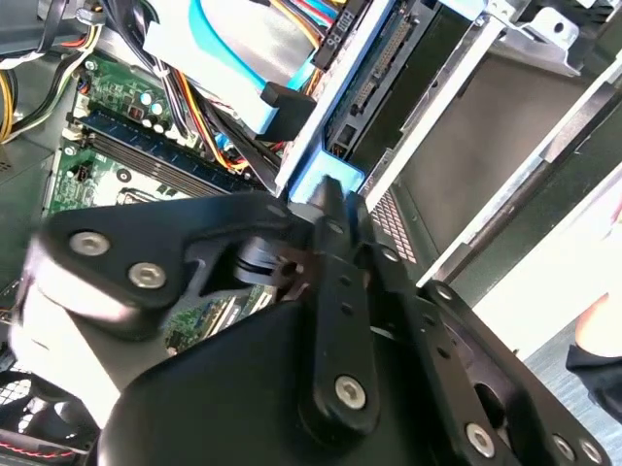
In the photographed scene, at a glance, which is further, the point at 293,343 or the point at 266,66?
the point at 266,66

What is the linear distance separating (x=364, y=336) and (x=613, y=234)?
14.98 inches

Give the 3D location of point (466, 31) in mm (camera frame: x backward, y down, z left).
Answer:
(-139, -73, -57)

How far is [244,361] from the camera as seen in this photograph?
6.7cm

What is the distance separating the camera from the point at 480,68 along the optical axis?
0.867 feet

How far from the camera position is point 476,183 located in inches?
8.33

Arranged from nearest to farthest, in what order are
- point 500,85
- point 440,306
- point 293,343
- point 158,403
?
point 158,403 < point 293,343 < point 440,306 < point 500,85

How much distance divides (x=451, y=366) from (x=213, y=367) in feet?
0.160

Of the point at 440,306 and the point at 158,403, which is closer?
the point at 158,403

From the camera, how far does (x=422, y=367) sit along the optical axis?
0.257 ft

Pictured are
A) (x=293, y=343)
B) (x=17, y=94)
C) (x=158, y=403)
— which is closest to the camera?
(x=158, y=403)

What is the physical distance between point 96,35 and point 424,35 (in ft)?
0.725

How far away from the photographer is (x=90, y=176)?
318mm

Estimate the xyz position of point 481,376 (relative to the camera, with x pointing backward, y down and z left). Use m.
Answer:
(-0.101, 0.038, -0.045)

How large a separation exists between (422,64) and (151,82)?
8.44 inches

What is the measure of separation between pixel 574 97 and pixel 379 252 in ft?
0.379

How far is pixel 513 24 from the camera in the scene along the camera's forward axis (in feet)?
0.439

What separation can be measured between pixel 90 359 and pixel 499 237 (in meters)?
0.149

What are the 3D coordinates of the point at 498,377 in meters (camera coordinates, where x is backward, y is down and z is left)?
(-0.096, 0.037, -0.048)

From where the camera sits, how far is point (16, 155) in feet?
0.957

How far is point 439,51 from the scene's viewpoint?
14.3 cm

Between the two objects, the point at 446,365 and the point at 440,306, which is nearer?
the point at 446,365

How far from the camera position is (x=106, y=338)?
0.066 meters
